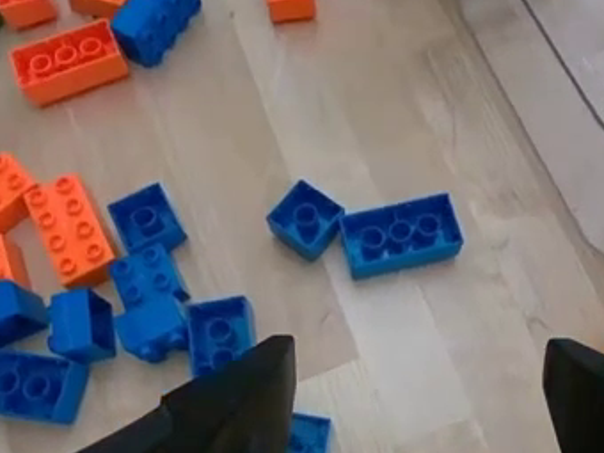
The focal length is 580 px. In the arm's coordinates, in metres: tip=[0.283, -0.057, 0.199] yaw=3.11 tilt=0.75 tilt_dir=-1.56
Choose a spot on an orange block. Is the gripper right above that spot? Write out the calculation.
Orange block: at (68, 64)
Where the gripper would land: (411, 444)
Error right in the picture ≈ -0.209 m
Error up in the picture ≈ 0.224 m
Picture right, in the arm's axes = (cos(yaw), sin(yaw)) = (cos(3.11), sin(3.11)) = (-1.000, 0.032)
Picture up, in the arm's axes = (-sin(yaw), cos(yaw)) = (-0.032, -1.000)
Move = error right × picture right + error up × picture up = -0.209 × (-1.000, 0.032) + 0.224 × (-0.032, -1.000) = (0.202, -0.231) m
Goal = tip + move = (0.283, -0.057) + (0.202, -0.231) = (0.485, -0.288) m
Distance to move = √(0.202² + (-0.231)²) = 0.307 m
Lined up (within 0.02 m)? 0.307 ≥ 0.02, so no
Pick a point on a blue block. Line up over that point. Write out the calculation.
Blue block: at (402, 235)
Where the gripper would land: (411, 444)
Error right in the picture ≈ -0.003 m
Error up in the picture ≈ 0.113 m
Picture right, in the arm's axes = (cos(yaw), sin(yaw)) = (cos(3.11), sin(3.11)) = (-1.000, 0.032)
Picture up, in the arm's axes = (-sin(yaw), cos(yaw)) = (-0.032, -1.000)
Move = error right × picture right + error up × picture up = -0.003 × (-1.000, 0.032) + 0.113 × (-0.032, -1.000) = (-0.001, -0.113) m
Goal = tip + move = (0.283, -0.057) + (-0.001, -0.113) = (0.282, -0.170) m
Distance to move = √((-0.001)² + (-0.113)²) = 0.113 m
Lined up already (within 0.02 m)? 0.113 ≥ 0.02, so no
